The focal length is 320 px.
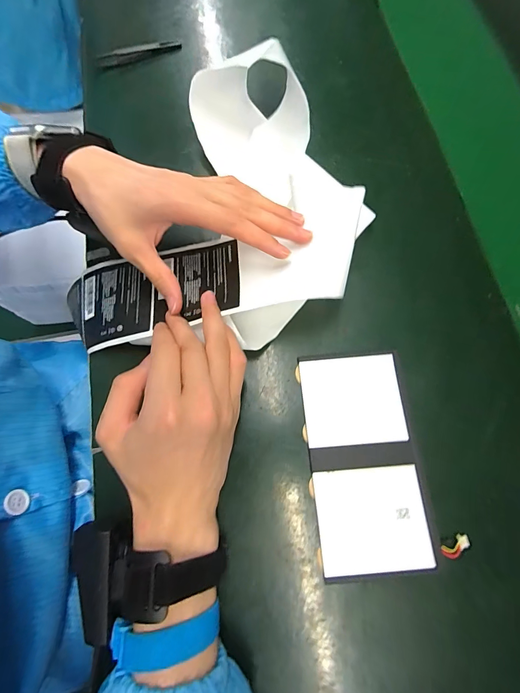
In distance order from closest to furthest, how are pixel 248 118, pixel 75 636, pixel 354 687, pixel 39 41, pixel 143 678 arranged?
pixel 143 678 < pixel 354 687 < pixel 75 636 < pixel 248 118 < pixel 39 41

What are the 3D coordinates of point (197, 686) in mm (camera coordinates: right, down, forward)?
(-36, 195, 185)

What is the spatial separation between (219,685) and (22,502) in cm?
20.4

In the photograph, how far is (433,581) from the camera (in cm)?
23.9

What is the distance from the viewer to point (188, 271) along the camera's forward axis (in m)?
0.29

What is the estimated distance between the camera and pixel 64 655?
0.28 metres

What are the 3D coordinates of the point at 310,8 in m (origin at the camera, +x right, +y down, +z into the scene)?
(0.067, -0.444, 0.425)

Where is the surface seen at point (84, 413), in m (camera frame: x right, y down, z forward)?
(-0.196, 0.075, 0.362)

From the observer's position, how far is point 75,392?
36.9cm

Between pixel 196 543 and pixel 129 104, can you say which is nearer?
pixel 196 543

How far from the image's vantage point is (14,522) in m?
0.27

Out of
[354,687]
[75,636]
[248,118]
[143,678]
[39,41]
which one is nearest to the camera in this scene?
[143,678]

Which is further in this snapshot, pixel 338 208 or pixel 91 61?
pixel 91 61

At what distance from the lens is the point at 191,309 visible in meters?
0.27

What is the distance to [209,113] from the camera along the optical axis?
1.141 feet

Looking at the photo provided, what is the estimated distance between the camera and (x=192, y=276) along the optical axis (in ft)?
0.95

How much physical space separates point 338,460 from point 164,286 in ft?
0.64

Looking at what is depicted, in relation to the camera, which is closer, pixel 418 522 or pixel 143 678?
pixel 143 678

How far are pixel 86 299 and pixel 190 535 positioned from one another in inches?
8.95

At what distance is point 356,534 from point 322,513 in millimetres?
30

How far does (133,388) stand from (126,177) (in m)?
0.15

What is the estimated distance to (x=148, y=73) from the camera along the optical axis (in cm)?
40.2

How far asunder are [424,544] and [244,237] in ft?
0.88
